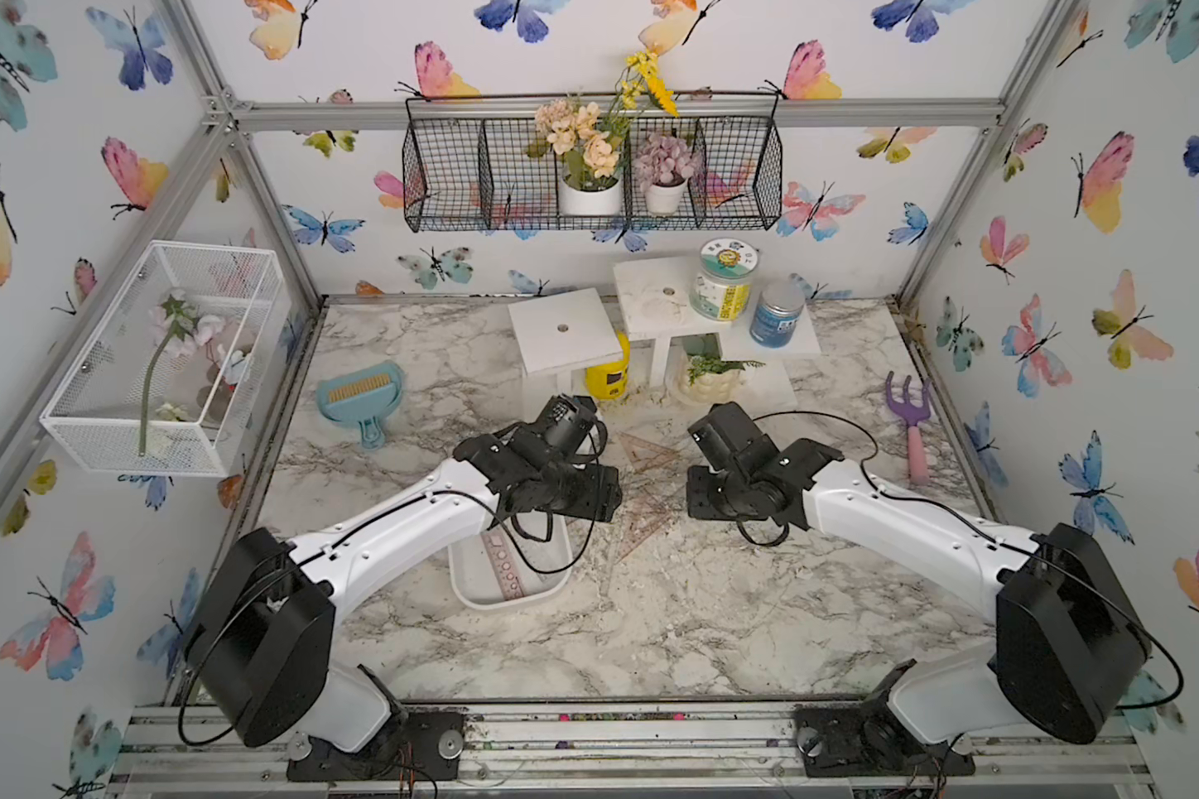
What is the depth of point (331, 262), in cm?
121.0
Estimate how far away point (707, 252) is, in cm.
85.4
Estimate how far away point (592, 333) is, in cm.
96.8
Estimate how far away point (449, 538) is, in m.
0.549
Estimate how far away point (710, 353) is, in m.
1.010
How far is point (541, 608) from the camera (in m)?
0.860
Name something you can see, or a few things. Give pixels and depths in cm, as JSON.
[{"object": "blue lid jar", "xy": [773, 320], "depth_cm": 90.4}, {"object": "teal dustpan brush", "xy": [351, 400], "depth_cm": 107.3}, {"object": "green lid jar", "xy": [722, 287], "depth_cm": 84.1}]
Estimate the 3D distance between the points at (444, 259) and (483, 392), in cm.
28.8
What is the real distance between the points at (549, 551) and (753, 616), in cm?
29.8
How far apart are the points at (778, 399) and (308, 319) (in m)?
0.923
